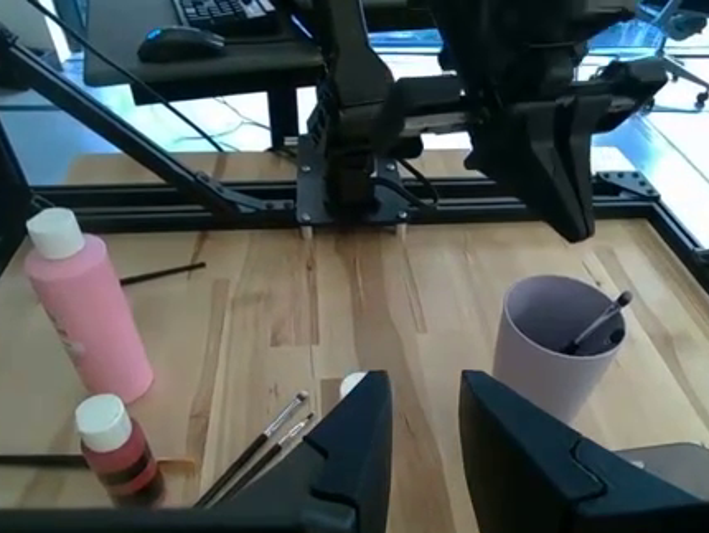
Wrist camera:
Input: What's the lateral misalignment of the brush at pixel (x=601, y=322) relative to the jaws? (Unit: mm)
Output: Right by 129 millimetres
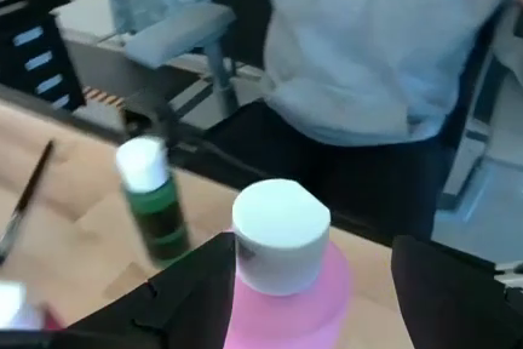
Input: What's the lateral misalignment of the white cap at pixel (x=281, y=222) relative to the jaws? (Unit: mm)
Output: Left by 11 millimetres
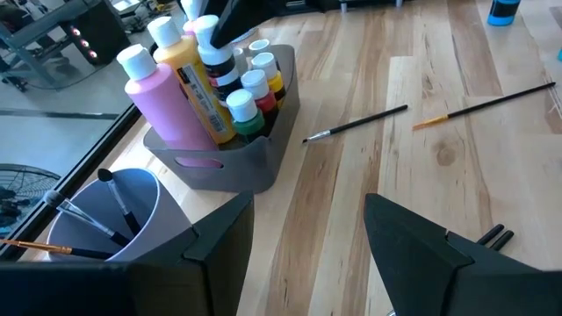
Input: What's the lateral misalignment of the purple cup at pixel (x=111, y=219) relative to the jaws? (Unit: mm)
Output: Left by 141 millimetres
